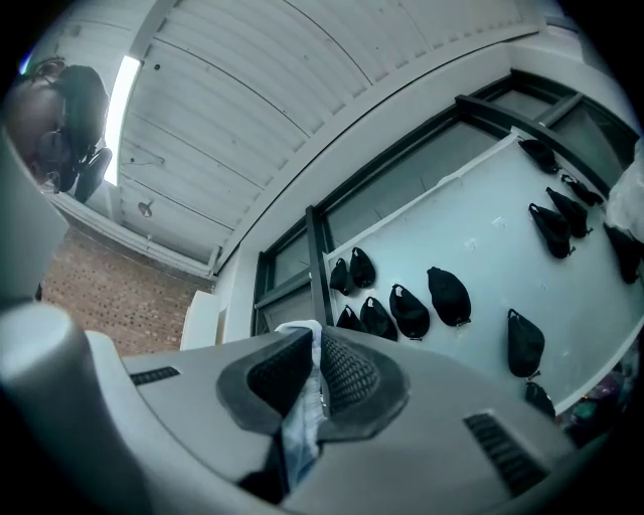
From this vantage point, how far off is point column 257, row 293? Roughly 161.6 cm.
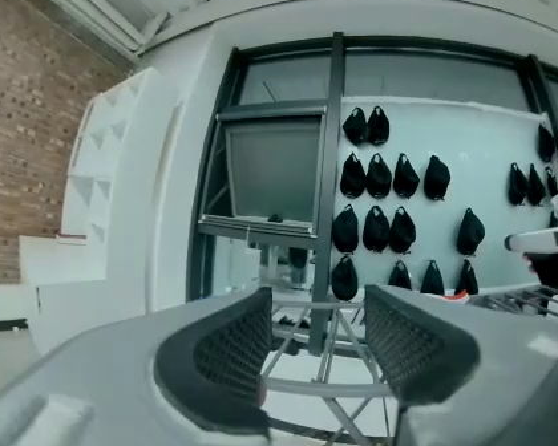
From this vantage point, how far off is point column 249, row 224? Roughly 130.7 cm.
